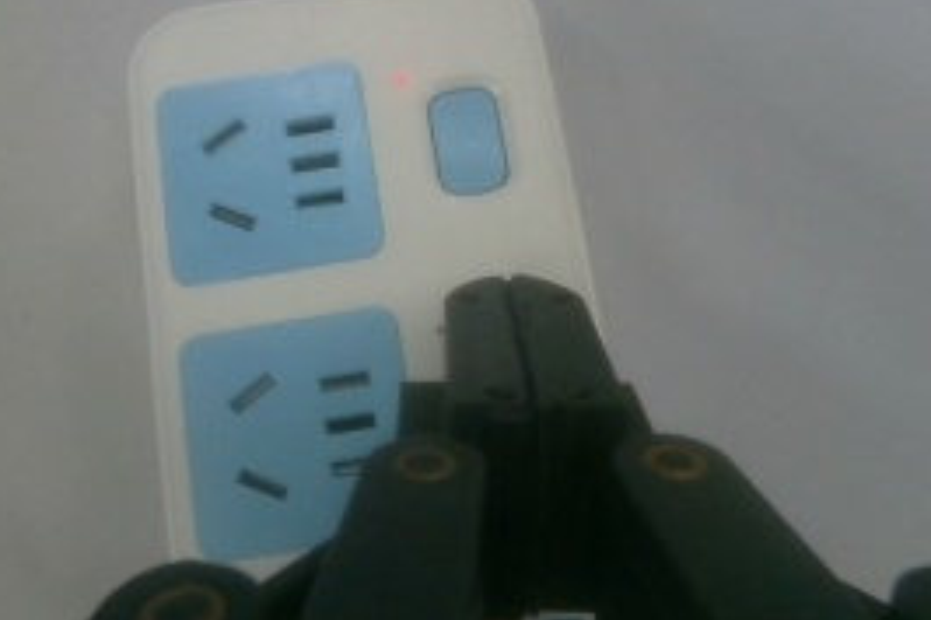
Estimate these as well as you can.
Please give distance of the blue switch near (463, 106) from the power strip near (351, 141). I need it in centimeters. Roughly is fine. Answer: I get 2 cm.
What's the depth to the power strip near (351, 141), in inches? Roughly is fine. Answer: Approximately 5 in.
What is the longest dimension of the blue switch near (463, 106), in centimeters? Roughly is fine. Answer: Somewhere around 2 cm.
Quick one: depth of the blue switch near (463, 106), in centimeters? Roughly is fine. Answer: Estimated at 13 cm.
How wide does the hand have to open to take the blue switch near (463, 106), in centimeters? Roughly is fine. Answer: Probably around 1 cm.
